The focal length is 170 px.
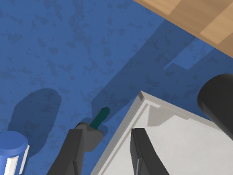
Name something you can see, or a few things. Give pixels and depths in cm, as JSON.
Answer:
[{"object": "tray", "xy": [189, 162], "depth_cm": 15.7}, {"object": "key", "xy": [93, 130], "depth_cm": 13.2}, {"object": "screwdriver", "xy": [3, 167], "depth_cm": 11.1}]

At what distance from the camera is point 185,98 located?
0.433 ft

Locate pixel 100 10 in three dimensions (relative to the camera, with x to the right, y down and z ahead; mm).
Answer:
(-10, -46, 103)

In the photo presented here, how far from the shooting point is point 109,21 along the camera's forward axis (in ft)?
0.346

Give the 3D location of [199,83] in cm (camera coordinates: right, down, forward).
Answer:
(6.2, -0.2, 12.8)

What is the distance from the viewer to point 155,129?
0.451 ft

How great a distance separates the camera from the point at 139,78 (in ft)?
0.400

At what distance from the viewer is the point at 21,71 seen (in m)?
0.112

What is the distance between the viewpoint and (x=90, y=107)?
0.128 m

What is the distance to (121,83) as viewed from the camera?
0.122 metres

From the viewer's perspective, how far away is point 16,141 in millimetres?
118

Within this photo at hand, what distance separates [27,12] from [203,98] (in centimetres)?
12.9
